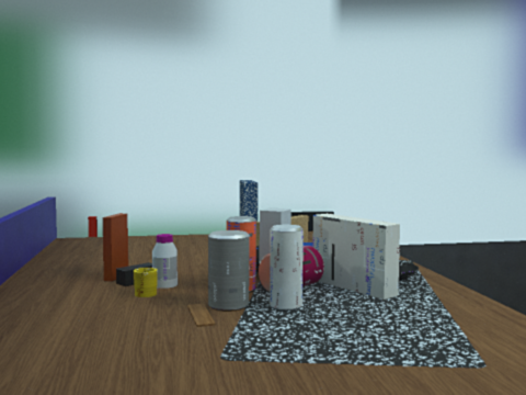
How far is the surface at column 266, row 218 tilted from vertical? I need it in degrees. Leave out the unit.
0
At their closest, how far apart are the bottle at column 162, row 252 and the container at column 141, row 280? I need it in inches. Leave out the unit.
1.1
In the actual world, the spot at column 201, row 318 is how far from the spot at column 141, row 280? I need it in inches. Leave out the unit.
6.9
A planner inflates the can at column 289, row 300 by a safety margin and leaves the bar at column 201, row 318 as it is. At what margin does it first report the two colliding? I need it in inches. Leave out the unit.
3.9
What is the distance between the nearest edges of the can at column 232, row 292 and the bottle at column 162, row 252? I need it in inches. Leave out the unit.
5.4
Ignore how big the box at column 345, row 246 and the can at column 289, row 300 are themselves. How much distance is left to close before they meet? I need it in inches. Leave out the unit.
5.2
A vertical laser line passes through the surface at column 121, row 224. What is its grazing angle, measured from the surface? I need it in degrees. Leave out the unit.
0
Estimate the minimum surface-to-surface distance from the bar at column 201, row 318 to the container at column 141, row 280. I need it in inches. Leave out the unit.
3.7
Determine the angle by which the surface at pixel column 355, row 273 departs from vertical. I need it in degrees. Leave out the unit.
0
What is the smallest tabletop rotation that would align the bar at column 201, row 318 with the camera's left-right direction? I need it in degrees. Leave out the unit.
75
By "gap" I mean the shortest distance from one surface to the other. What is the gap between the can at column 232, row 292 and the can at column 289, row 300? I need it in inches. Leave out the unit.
1.4
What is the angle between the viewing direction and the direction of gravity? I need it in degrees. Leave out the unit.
85
